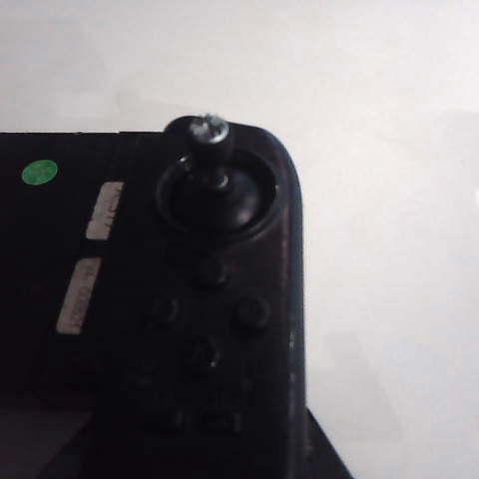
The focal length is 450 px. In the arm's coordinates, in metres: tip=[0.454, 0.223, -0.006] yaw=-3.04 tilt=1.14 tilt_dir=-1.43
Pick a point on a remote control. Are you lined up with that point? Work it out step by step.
Remote control: at (120, 300)
Going straight down, the gripper lands at: (202, 414)
Gap right in the picture ~ -0.016 m
Gap up in the picture ~ 0.019 m
Picture right, in the arm's axes = (cos(yaw), sin(yaw)) = (cos(-3.04), sin(-3.04)) = (-0.995, -0.101)
Picture up, in the arm's axes = (-sin(yaw), cos(yaw)) = (0.101, -0.995)
Move = gap right * picture right + gap up * picture up = -0.016 * (-0.995, -0.101) + 0.019 * (0.101, -0.995) = (0.018, -0.017) m
Target = tip + move = (0.454, 0.223) + (0.018, -0.017) = (0.472, 0.206) m
Distance to move = sqrt(0.018**2 + (-0.017)**2) = 0.025 m
Lined up (within 0.02 m)? 0.025 >= 0.02, so no
